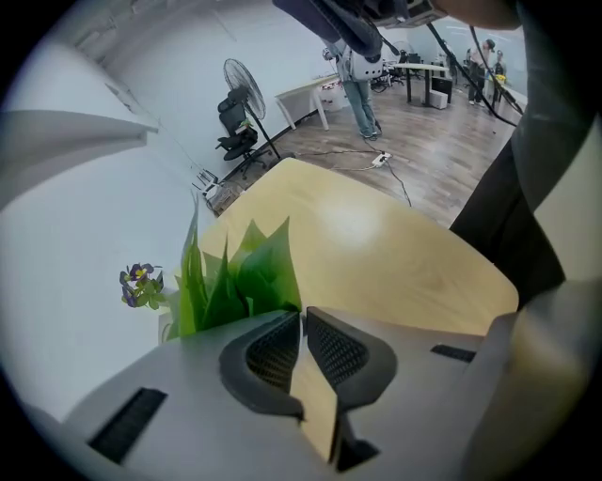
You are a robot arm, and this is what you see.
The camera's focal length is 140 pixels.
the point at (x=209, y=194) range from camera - 1.49 m
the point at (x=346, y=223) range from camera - 0.23 m
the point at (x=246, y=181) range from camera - 2.01 m
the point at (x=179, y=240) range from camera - 0.63 m
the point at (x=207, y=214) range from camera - 1.30 m
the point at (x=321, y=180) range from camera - 0.29 m
